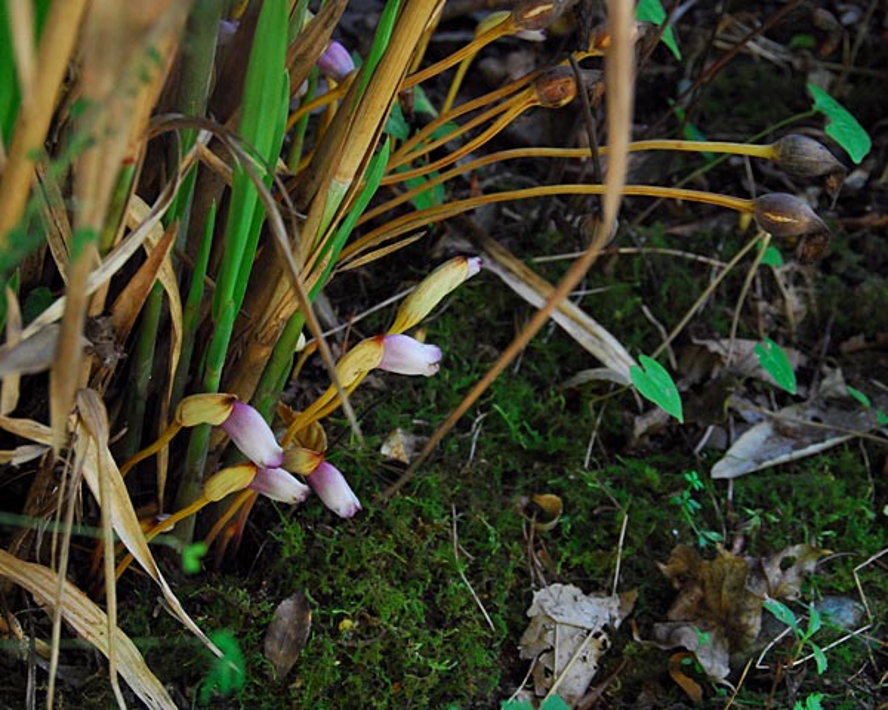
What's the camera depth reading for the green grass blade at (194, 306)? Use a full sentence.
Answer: The distance between the lens and the green grass blade at (194, 306) is 18.2 inches.
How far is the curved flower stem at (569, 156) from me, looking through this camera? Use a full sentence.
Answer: The range from the camera to the curved flower stem at (569, 156) is 20.1 inches.
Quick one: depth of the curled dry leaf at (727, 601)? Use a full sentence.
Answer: In this image, the depth of the curled dry leaf at (727, 601) is roughly 22.4 inches.
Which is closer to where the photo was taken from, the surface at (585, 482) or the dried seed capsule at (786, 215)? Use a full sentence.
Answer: Looking at the surface at (585, 482) and the dried seed capsule at (786, 215), what sits nearer the lens is the dried seed capsule at (786, 215).
